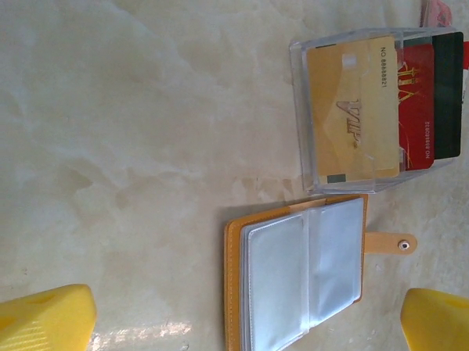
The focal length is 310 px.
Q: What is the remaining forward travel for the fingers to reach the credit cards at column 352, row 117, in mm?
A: Approx. 139 mm.
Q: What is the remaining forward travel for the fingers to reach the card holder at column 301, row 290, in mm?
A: Approx. 100 mm.
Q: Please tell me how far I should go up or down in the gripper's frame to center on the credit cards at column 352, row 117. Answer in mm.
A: Up by 25 mm.
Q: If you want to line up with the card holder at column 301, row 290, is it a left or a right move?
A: Right.
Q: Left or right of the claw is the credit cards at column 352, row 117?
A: Right.
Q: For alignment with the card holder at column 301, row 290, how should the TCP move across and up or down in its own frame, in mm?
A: Right by 39 mm and down by 92 mm.
